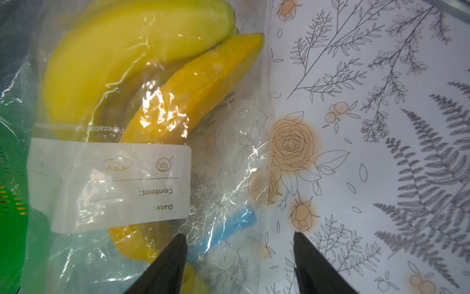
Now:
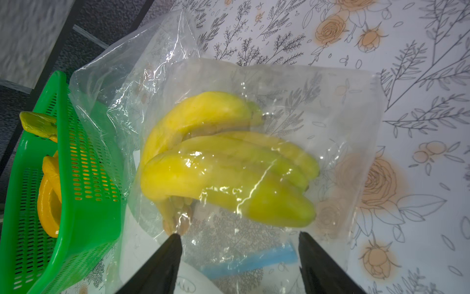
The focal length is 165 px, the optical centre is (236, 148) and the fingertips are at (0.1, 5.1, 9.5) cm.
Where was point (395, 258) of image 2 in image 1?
[316, 210]
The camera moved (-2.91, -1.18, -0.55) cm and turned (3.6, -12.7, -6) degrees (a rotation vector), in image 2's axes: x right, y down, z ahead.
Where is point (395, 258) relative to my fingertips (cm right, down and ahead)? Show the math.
Match in image 1: (316, 210)
Lens distortion: small
Corrected for the turn = (316, 210) rotated by (-3.6, 12.7, 6) degrees = (362, 244)
Shift in x = 362 - 395 = -33 px
Pixels from centre = 362 - 236 = 126 px
Depth = (focal length * move right - pixels from centre * move ahead) / shift = (165 * (-2.91) - 126 * (-0.55)) / (-33) = (-480.15 - (-69.3)) / (-33) = -410.85 / (-33) = 12.5 cm
Right of the camera ≈ 12.1 cm
Down from the camera ≈ 7.8 cm
Offset = (right, down, depth) - fingertips = (12.1, 7.8, 12.5) - (0.1, 5.1, 9.5) = (12.0, 2.7, 3.0) cm
Would the fingertips close on that exact spot? no
